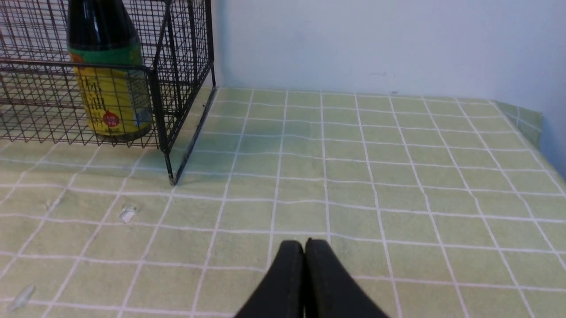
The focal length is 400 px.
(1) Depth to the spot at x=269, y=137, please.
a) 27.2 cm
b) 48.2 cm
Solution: b
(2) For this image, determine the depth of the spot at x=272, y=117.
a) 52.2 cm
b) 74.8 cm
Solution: a
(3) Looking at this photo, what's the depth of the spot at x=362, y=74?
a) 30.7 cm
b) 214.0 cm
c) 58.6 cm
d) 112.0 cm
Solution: c
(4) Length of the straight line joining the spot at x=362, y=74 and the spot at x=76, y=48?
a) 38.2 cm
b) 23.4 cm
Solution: a
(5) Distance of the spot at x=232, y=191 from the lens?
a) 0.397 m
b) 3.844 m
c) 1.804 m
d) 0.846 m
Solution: a
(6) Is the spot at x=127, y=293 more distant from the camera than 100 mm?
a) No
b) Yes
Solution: b
